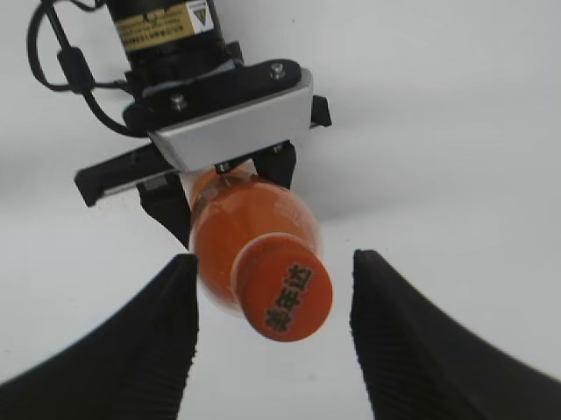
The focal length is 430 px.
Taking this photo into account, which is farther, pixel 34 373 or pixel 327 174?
pixel 327 174

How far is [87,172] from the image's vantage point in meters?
0.244

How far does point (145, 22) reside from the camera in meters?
0.207

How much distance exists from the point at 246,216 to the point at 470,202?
0.295 metres

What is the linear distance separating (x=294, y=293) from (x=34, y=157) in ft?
0.965

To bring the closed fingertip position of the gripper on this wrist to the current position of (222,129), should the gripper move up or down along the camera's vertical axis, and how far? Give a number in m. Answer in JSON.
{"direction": "up", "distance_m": 0.051}

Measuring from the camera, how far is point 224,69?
195 millimetres

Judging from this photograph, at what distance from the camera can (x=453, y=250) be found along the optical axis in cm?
39.5

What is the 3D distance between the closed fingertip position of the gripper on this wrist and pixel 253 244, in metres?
0.017

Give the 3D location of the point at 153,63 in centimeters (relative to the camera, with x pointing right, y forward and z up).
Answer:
(-6.3, 21.2, 6.4)

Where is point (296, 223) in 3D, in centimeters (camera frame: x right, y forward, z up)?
(0.5, 16.1, -1.1)

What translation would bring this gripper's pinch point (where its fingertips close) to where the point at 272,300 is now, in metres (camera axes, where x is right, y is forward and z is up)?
(-0.002, -0.001, -0.005)

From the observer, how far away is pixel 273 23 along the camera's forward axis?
1.153 feet

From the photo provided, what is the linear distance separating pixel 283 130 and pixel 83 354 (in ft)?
0.410

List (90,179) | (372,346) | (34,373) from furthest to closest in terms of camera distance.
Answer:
(90,179), (372,346), (34,373)

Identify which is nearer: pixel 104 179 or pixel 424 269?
pixel 104 179

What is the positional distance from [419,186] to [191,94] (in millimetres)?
267

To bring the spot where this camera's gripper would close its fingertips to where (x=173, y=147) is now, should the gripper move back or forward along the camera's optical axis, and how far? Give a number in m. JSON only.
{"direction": "forward", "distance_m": 0.045}

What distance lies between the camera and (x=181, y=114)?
166mm

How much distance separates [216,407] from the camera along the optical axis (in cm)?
37.8

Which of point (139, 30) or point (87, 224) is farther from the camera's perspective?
point (87, 224)

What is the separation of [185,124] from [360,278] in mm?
91

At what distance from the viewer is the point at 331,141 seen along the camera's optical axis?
1.210 feet

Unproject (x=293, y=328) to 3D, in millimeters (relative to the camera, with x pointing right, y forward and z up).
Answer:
(3, 123, -39)

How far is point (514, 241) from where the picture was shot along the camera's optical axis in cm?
40.2

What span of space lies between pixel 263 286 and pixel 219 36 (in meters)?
0.156

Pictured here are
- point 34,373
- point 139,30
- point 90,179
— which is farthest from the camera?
point 90,179
